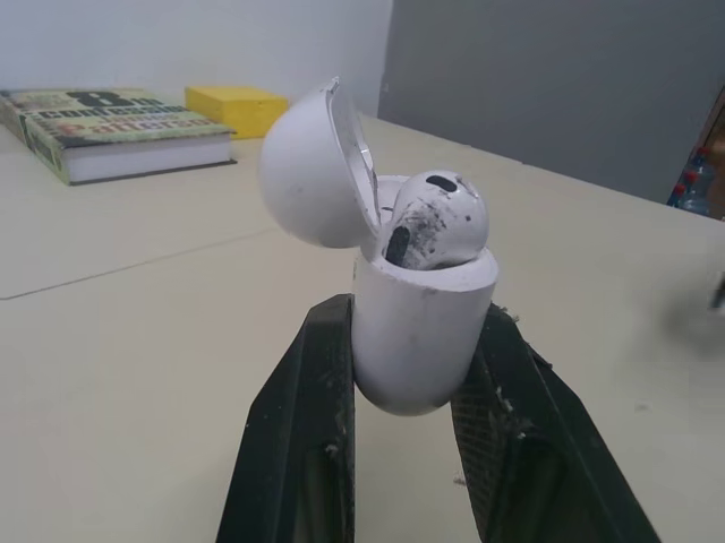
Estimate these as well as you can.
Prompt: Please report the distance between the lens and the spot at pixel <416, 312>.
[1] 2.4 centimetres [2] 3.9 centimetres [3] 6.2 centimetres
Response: [3]

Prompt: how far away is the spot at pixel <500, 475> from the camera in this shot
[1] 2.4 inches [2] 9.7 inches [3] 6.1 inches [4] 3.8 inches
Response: [1]

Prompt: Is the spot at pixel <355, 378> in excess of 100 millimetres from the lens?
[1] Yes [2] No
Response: [2]

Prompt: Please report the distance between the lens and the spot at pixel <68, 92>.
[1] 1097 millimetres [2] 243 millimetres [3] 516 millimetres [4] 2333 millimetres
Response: [3]

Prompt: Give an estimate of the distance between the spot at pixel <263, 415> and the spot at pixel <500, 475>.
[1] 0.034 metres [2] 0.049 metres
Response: [1]

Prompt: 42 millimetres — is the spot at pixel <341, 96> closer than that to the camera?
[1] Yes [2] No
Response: [2]

